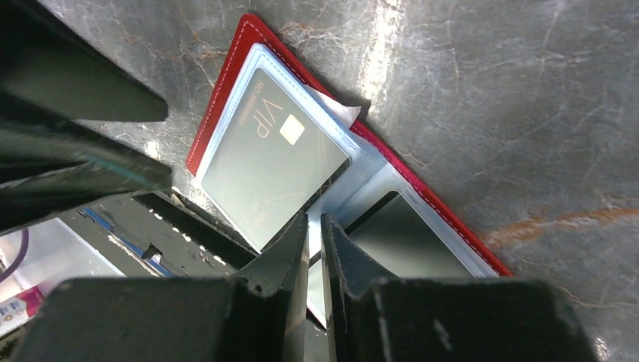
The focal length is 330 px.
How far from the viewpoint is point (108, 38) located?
197mm

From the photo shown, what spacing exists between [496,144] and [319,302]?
11.3cm

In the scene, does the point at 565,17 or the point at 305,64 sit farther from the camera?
the point at 305,64

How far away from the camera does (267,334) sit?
5.0cm

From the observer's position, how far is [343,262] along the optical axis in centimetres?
8.9

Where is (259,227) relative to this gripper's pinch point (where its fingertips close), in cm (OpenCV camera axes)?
(-3.0, 0.7, 2.2)

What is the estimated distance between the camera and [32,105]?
10.8cm

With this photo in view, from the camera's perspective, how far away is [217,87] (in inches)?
6.30

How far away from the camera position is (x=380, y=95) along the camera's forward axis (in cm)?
12.0

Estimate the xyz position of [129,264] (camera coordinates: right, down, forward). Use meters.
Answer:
(-0.182, 0.079, 0.313)

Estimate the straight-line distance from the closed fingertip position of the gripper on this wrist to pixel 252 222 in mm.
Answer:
42

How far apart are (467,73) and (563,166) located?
0.132 ft

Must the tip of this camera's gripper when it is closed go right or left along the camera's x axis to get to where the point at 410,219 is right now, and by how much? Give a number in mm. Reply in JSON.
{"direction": "right", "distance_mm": 36}

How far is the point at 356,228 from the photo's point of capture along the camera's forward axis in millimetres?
139

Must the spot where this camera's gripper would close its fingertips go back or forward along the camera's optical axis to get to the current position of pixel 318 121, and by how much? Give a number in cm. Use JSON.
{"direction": "back", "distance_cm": 2.1}

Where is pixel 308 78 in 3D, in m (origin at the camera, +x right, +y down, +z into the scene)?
(-0.004, -0.042, 0.130)

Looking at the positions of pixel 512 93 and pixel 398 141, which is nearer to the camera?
pixel 512 93

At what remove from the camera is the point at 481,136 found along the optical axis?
0.107 meters

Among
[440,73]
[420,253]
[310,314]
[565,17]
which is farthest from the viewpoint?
[310,314]

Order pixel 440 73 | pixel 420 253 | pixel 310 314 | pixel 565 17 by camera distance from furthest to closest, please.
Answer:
pixel 310 314
pixel 420 253
pixel 440 73
pixel 565 17

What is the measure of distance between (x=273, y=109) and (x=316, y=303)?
10.1 cm

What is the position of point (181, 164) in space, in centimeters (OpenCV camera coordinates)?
(-8.7, -1.2, 20.8)

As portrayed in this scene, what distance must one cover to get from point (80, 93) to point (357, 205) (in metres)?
0.144

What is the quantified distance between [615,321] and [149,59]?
239 millimetres

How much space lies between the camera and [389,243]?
5.23 inches

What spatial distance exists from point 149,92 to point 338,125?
0.110 metres

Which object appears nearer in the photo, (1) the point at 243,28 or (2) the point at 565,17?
(2) the point at 565,17
